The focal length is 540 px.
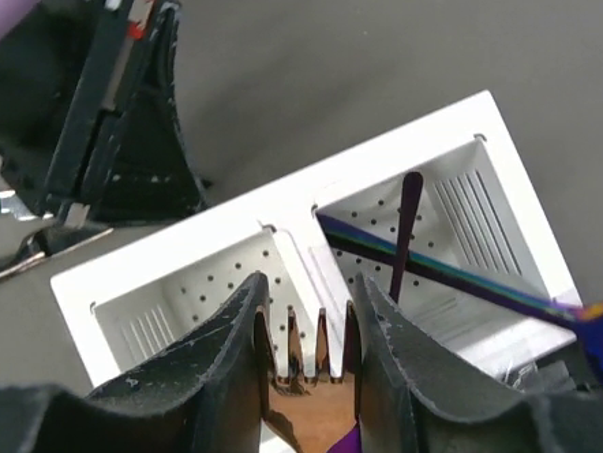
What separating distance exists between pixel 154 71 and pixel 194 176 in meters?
0.06

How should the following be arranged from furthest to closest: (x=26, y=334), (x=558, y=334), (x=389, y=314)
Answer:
(x=26, y=334)
(x=558, y=334)
(x=389, y=314)

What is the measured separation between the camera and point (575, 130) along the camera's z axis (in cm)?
34.5

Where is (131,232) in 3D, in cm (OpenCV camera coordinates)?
(-10.5, 0.4, 33.5)

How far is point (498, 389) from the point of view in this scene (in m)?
0.07

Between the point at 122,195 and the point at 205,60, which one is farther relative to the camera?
the point at 205,60

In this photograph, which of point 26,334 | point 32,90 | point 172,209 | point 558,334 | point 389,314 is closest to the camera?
point 389,314

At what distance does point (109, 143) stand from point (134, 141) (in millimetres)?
20

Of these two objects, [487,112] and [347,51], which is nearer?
[487,112]

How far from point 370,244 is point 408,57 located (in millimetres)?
125

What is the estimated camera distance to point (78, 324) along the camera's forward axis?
0.743 feet

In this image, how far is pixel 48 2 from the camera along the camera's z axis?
7.99 inches

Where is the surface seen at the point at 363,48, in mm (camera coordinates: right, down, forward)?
(40, -116, 343)

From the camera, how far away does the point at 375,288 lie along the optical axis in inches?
5.09

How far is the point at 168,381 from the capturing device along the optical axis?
78mm

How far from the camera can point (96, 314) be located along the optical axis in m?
0.23

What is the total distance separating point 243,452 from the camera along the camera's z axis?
88mm

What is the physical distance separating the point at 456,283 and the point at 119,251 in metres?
0.20

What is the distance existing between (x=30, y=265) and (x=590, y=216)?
0.36m

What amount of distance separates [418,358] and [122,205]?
0.618 ft

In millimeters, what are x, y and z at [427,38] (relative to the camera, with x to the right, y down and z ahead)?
(83, -123, 344)

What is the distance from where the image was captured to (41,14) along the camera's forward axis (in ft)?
0.64

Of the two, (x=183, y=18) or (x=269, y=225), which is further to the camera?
(x=183, y=18)
